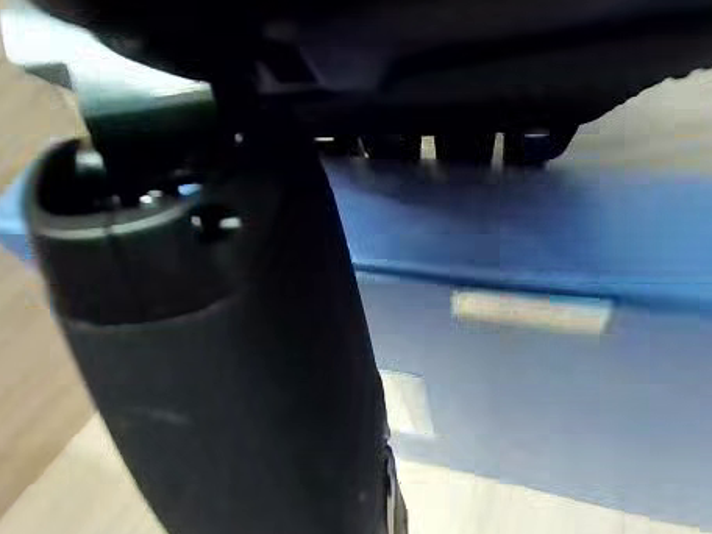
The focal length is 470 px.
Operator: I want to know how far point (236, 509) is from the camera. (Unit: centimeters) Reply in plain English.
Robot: The camera is separated from point (236, 509) by 6.3 cm.
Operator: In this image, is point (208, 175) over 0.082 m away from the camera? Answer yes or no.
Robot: no
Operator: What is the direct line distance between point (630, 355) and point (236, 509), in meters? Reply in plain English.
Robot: Straight-line distance, point (630, 355) to point (236, 509): 0.086 m.
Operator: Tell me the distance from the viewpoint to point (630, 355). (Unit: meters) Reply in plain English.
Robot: From the viewpoint of this photo, point (630, 355) is 0.100 m away.
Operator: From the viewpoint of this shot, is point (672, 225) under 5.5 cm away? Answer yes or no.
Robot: no
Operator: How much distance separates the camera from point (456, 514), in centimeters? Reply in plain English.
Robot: Point (456, 514) lies at roughly 24.4 cm from the camera.
